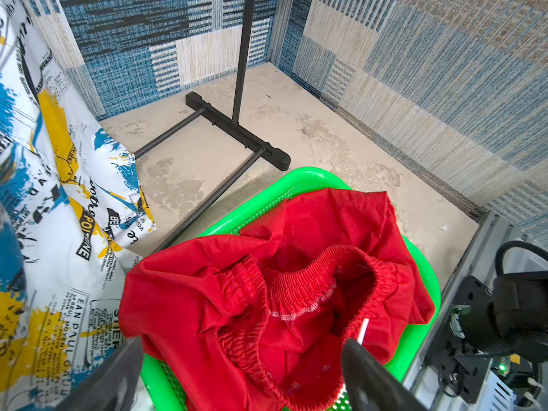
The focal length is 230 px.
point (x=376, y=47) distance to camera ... 59.4 centimetres
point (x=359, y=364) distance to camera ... 8.5 centimetres
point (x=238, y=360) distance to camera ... 25.2 centimetres
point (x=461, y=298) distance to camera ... 45.3 centimetres
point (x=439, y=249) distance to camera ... 51.0 centimetres
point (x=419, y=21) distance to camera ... 52.1 centimetres
